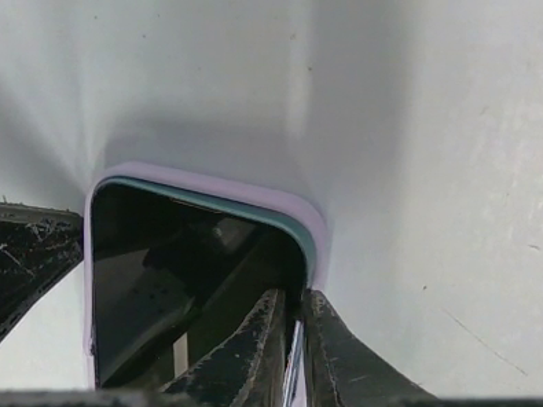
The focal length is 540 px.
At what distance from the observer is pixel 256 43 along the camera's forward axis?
0.16 metres

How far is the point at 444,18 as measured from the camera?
0.464ft

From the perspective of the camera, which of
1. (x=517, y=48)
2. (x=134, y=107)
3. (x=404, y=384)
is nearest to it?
(x=404, y=384)

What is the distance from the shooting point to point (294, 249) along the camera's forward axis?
157 mm

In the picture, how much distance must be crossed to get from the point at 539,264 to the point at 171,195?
0.11 m

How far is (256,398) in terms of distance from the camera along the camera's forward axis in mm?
84

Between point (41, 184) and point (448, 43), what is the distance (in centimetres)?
14.4

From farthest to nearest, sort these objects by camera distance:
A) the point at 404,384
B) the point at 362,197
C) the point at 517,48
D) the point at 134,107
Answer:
the point at 134,107 > the point at 362,197 > the point at 517,48 > the point at 404,384

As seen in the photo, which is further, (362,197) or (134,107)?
(134,107)

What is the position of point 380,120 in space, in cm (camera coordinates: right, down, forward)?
(3.0, -2.3, 15.1)

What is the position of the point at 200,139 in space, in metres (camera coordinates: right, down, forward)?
(-0.023, -0.020, 0.175)

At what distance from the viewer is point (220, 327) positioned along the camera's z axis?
0.17 meters

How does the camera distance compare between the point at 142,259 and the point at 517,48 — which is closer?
the point at 517,48

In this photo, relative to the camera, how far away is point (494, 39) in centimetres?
13.7

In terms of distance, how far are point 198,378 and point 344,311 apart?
0.09 meters

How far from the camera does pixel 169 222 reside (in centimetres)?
16.7

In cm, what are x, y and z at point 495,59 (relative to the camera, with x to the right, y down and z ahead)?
(5.7, -3.7, 13.8)

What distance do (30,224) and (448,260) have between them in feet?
0.42

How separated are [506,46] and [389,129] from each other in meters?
0.04

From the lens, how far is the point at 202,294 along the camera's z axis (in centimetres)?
17.2

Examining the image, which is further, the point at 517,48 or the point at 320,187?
the point at 320,187

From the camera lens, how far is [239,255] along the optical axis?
6.42 inches

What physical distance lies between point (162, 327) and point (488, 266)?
0.11 metres
